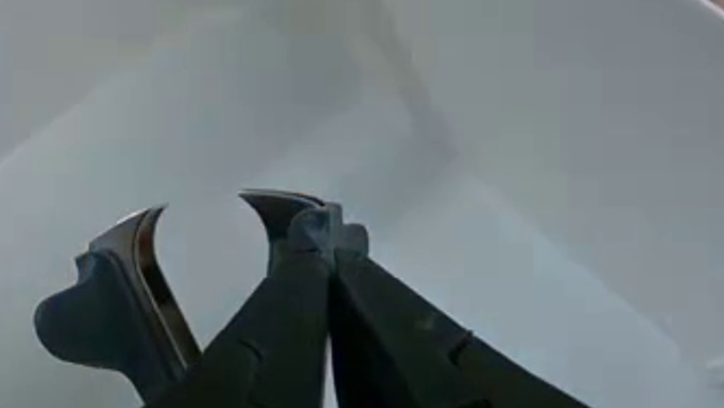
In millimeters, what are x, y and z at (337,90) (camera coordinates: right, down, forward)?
(-8, -34, 208)

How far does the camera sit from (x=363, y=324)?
0.269 feet

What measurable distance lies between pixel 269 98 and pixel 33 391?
10.1cm

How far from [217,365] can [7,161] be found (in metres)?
0.14

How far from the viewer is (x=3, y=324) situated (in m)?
0.17

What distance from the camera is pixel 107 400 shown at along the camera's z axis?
16.7cm

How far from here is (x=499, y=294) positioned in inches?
7.68

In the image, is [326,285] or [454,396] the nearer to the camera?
[454,396]

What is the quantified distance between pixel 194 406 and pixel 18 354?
128mm

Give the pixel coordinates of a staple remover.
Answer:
[128, 309]

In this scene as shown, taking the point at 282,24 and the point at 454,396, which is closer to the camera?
the point at 454,396

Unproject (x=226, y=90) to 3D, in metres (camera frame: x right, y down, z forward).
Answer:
(-0.040, -0.034, 0.202)

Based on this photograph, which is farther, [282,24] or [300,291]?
[282,24]

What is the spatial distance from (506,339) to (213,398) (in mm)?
139

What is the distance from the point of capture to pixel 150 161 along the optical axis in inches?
7.52

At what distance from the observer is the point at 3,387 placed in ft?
0.53

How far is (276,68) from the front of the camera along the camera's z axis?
207mm

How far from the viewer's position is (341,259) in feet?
0.34
